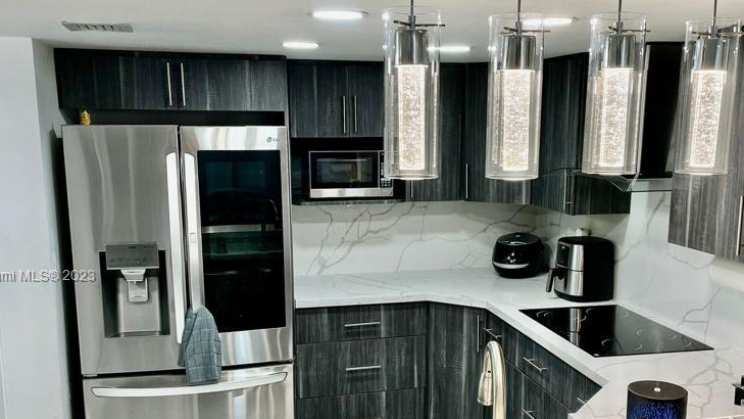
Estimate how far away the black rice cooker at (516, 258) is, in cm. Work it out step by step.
Opposite edges: (491, 255), (547, 255)
Physical size ~ 33.4 cm
Size in the image = 547 - 491 = 56 px
Focal length ~ 740 px
Distance = focal length * physical size / size in the image = 740 * 33.4 / 56 = 441.4 cm
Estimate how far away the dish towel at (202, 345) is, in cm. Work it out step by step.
Opposite edges: (201, 306), (201, 385)
Physical size ~ 36.2 cm
Size in the image = 385 - 306 = 79 px
Distance = focal length * physical size / size in the image = 740 * 36.2 / 79 = 339.1 cm
